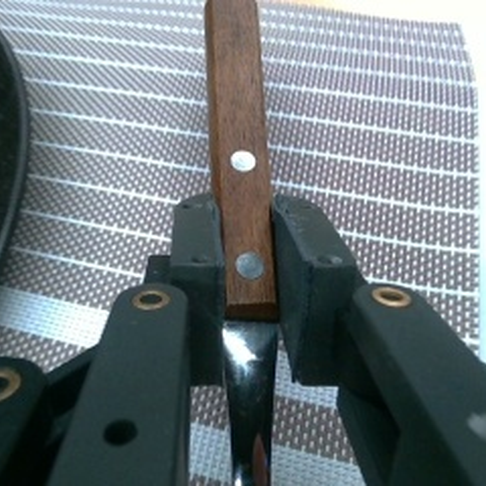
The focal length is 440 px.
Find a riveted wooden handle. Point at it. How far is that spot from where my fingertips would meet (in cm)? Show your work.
Where the fingertips would meet: pixel (246, 277), depth ~ 11.2 cm
Riveted wooden handle: pixel (235, 71), depth ~ 11.2 cm
Forward = object depth - fingertip depth = 11.2 - 11.2 = 0.0 cm
Right of the fingertips ~ -0.3 cm
Down from the fingertips ~ -5.2 cm
Straight-line distance = sqrt(forward**2 + right**2 + down**2) = sqrt(0.0**2 + (-0.3)**2 + (-5.2)**2) = 5.2 cm
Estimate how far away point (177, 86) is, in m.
0.154
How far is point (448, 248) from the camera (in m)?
0.121
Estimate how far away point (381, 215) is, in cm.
12.7
